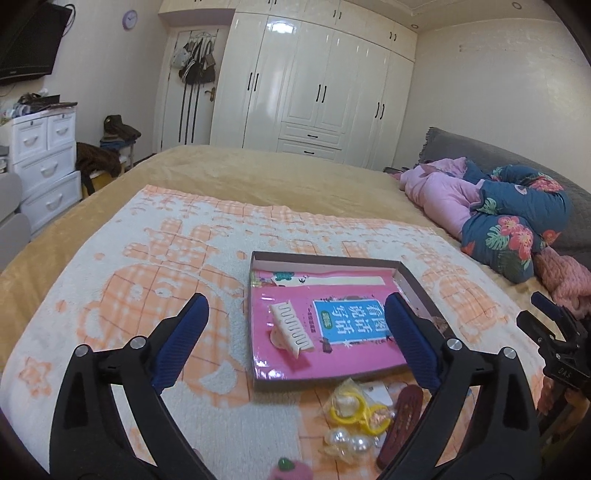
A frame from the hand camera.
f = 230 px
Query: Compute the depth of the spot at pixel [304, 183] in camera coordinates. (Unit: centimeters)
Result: From where the picture was taken, the spot at pixel [304, 183] is about 95.3 cm away.
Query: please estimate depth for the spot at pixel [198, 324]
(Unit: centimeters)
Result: Measured from the camera, the spot at pixel [198, 324] is 9.3 cm away.
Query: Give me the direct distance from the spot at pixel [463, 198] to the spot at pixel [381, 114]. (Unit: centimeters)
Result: The Euclidean distance from the spot at pixel [463, 198] to the spot at pixel [381, 114] measures 219.2 cm.
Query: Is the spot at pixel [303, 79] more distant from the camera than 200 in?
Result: No.
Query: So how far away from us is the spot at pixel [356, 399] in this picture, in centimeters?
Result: The spot at pixel [356, 399] appears at a camera distance of 18.0 cm.
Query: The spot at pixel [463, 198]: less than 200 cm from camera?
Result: Yes.
